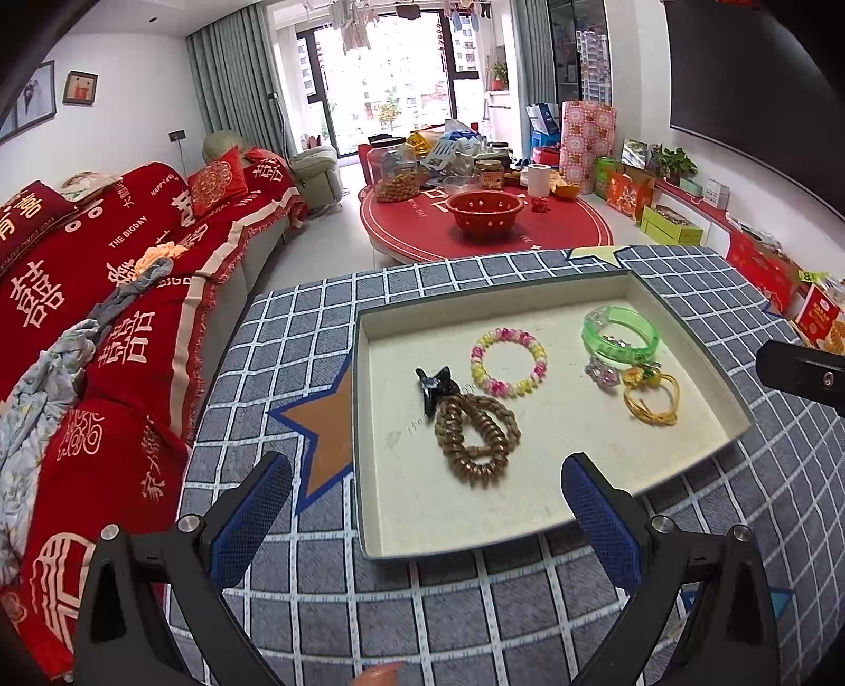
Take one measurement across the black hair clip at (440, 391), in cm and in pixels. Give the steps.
True span ≈ 2.9 cm
Edges: (422, 395), (459, 387)
Span in pixels = sqrt((459 - 422)^2 + (395 - 387)^2) = 38 px
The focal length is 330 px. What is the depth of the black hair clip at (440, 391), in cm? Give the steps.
Depth = focal length * true span / span in pixels = 330 * 2.9 / 38 = 25.2 cm
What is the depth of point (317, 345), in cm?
31.4
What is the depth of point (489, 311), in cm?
30.2
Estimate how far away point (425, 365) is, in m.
0.274
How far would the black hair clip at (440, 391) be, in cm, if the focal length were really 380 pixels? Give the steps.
Depth = focal length * true span / span in pixels = 380 * 2.9 / 38 = 29.0 cm
